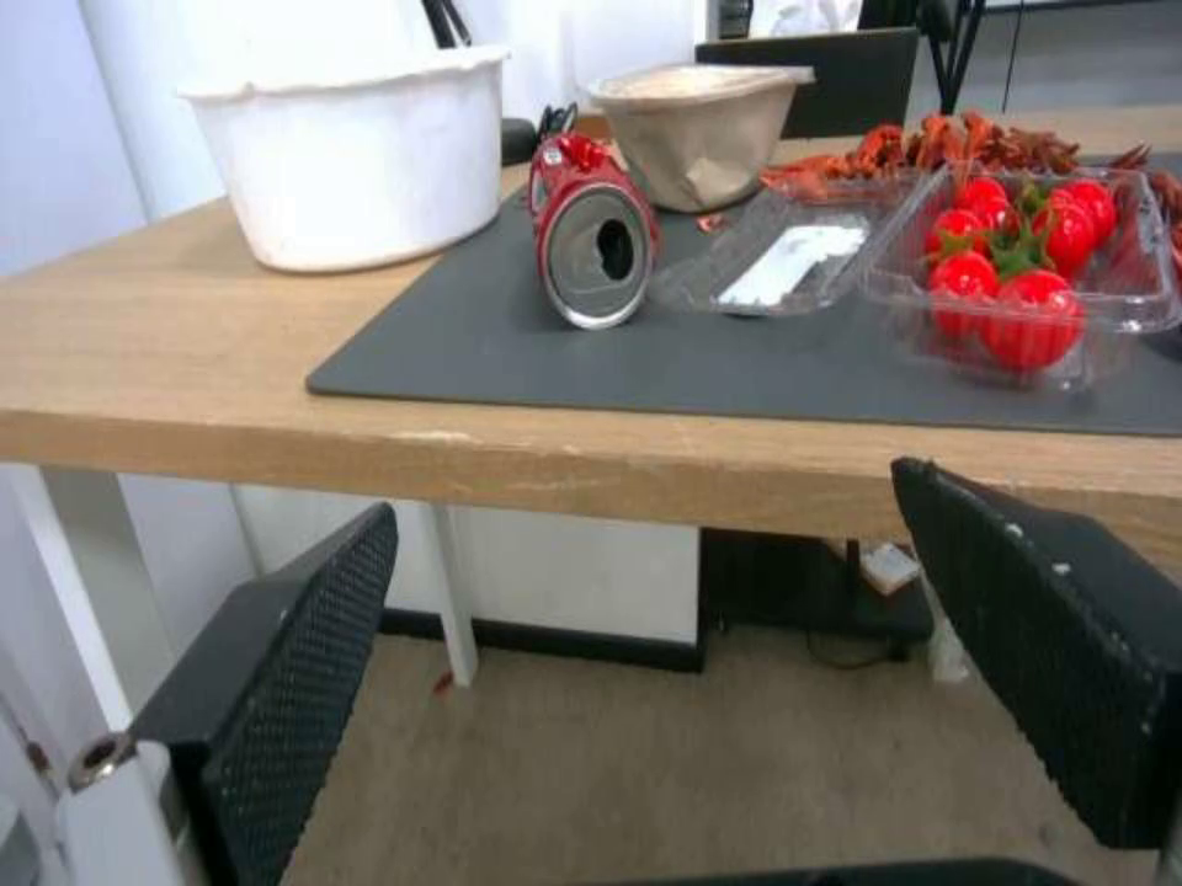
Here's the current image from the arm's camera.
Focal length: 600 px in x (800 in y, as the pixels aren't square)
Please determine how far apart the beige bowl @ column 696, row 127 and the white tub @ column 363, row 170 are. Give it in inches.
8.5 in
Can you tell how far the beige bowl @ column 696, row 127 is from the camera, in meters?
0.399 m
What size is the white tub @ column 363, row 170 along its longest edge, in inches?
7.3 in
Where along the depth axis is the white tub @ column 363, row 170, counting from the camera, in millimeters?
374 mm
